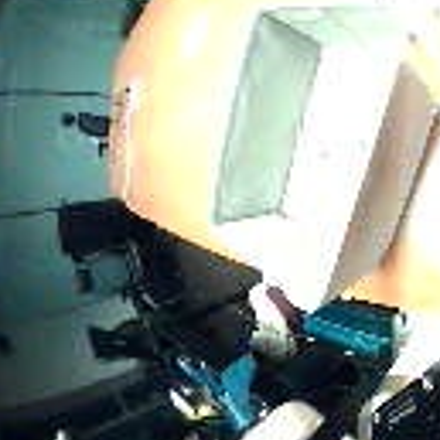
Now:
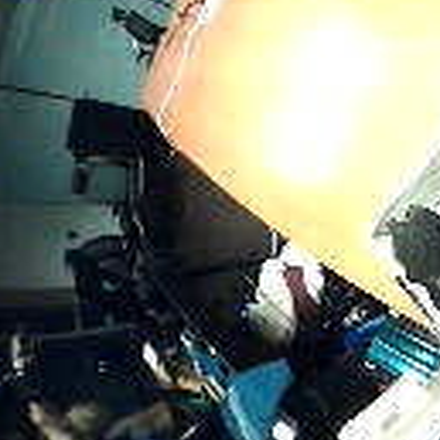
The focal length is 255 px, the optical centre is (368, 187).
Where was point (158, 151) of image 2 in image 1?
[142, 230]
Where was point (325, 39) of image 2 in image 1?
[203, 95]
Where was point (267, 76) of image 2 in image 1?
[180, 138]
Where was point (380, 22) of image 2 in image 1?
[228, 68]
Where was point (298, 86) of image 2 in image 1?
[197, 138]
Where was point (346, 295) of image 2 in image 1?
hidden
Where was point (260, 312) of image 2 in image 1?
[262, 336]
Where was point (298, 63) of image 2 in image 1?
[193, 120]
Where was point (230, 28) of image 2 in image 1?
[150, 107]
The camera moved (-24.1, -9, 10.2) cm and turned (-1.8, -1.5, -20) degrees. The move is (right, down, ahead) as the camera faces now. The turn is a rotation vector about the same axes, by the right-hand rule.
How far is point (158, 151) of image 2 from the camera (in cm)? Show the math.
Match in image 1: (142, 230)
Lens distortion: too large to triangulate
Depth by eye: about 316.6 cm
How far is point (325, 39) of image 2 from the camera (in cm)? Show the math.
Match in image 1: (203, 95)
Lens distortion: too large to triangulate
Depth by eye: about 53.9 cm
